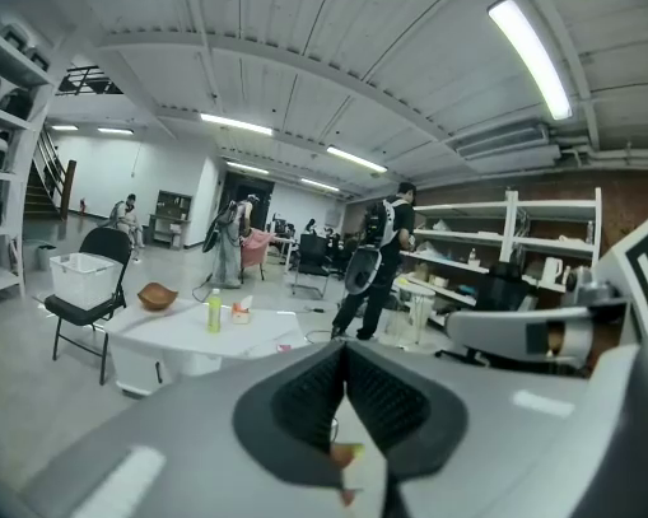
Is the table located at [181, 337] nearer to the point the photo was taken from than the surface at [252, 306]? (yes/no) Yes
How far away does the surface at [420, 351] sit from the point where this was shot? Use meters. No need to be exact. Roughly 1.80 m from the viewpoint.
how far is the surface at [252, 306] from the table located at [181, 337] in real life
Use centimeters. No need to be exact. 152 cm or so.
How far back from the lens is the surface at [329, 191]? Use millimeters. About 5566 mm.
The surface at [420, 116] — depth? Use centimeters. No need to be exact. It's roughly 193 cm from the lens.
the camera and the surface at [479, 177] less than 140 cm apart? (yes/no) No
